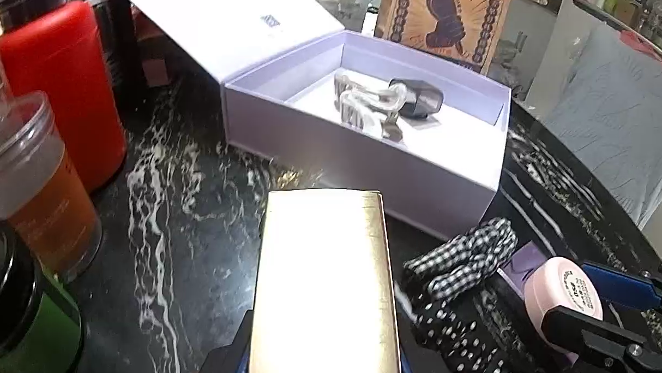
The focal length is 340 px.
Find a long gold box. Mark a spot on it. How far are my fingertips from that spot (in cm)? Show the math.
Where the fingertips would meet: at (320, 320), depth ≈ 13.1 cm
Long gold box: at (326, 328), depth ≈ 9.5 cm
Ahead = object depth - fingertip depth = 9.5 - 13.1 = -3.6 cm
Right of the fingertips ≈ 0.2 cm
Down from the fingertips ≈ -0.7 cm
Straight-line distance = √(ahead² + right² + down²) = √((-3.6)² + 0.2² + (-0.7)²) = 3.7 cm
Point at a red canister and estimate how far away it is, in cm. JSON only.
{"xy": [61, 88], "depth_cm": 16.1}
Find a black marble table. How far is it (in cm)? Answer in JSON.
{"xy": [170, 257], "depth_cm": 20.4}
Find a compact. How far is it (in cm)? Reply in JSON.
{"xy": [565, 295], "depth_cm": 12.4}
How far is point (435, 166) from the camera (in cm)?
19.9
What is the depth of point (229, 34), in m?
0.261
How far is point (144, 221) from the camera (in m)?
0.220
